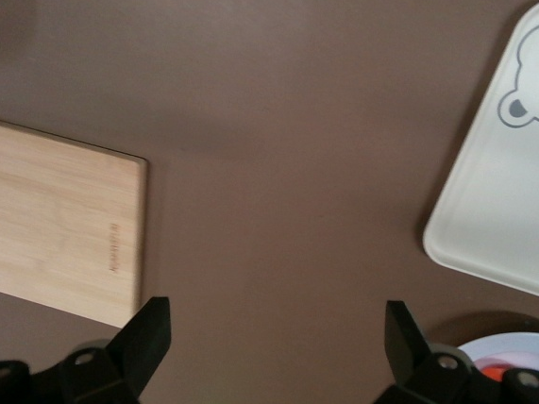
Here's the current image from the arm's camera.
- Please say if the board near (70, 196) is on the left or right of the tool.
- left
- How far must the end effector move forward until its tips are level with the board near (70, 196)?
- 26.5 centimeters
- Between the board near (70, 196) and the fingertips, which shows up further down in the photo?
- the fingertips
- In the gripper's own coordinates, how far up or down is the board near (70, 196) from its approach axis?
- up 2.2 centimeters
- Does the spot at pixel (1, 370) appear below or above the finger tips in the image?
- below
